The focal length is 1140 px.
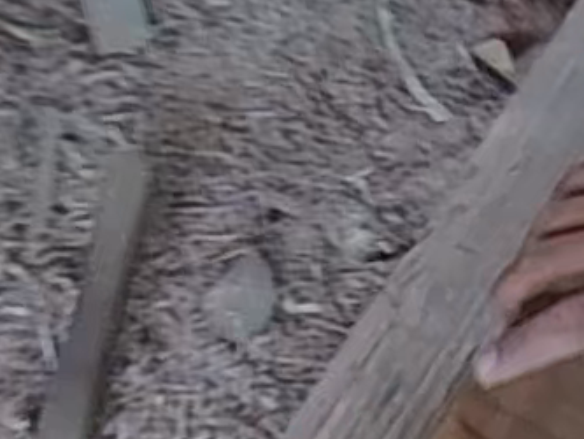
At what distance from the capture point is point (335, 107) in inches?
29.79

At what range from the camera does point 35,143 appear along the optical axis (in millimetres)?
720

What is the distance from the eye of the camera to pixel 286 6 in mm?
778

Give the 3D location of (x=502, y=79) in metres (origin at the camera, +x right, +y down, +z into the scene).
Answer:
(0.146, -0.096, 0.786)

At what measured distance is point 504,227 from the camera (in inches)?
22.25

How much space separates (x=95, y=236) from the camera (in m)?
0.714

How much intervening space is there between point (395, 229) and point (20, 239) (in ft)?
0.766

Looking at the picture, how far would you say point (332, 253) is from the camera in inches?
27.97

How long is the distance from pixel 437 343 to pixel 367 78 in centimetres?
27.1

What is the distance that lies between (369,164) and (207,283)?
0.448ft

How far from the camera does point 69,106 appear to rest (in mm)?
731

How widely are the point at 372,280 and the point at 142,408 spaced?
161 mm

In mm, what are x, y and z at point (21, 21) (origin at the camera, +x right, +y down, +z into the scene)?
(-174, -127, 748)

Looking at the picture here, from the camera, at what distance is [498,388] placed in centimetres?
47.0

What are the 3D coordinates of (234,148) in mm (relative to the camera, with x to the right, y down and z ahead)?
(-37, -45, 729)

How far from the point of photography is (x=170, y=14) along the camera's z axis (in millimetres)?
776
